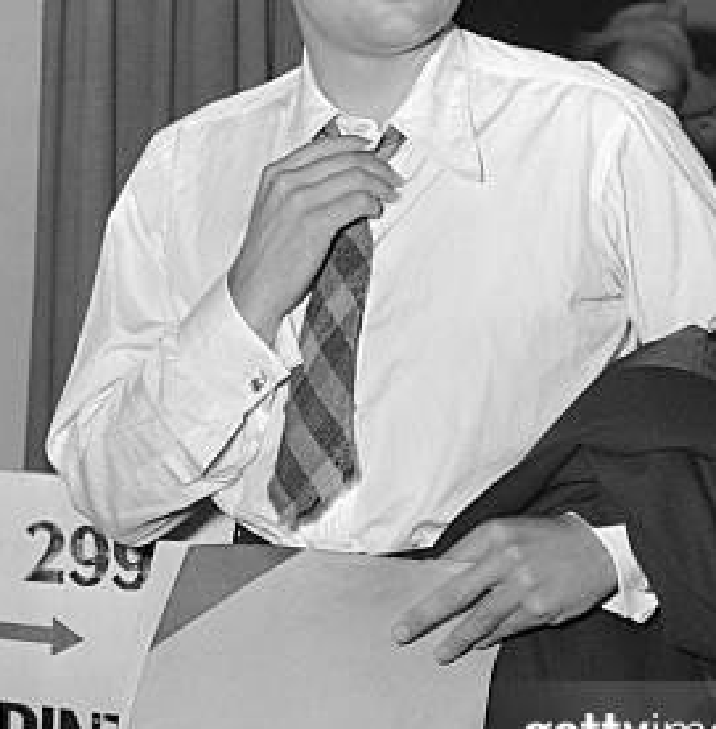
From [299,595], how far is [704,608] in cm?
22

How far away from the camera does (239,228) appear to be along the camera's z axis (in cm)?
143

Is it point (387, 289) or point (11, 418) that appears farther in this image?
point (11, 418)

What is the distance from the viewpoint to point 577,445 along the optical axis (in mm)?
1223

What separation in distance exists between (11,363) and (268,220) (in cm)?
92

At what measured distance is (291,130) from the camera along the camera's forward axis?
143 cm

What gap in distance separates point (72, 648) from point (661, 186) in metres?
0.68

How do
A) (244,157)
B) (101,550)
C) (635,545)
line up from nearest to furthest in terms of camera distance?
(635,545), (244,157), (101,550)

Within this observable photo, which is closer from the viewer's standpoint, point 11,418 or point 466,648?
point 466,648

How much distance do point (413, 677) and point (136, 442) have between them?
0.75 ft

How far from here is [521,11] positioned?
4931 millimetres

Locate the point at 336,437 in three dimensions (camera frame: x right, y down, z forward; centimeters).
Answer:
(-1, 4, 134)

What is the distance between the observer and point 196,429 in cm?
133

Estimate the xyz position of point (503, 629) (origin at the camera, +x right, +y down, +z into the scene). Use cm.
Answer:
(8, 14, 123)

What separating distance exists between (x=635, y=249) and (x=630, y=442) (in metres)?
0.14

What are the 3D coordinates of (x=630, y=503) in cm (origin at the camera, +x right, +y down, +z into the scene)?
(14, 7, 121)

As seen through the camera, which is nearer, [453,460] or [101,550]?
[453,460]

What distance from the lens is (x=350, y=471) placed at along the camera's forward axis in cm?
134

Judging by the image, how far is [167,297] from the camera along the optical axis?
1.46 meters

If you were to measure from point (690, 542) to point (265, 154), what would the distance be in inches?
15.7

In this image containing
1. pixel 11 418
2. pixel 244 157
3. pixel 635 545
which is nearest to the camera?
pixel 635 545

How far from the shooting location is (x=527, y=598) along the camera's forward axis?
1209 millimetres

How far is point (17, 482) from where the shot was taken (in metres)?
1.75
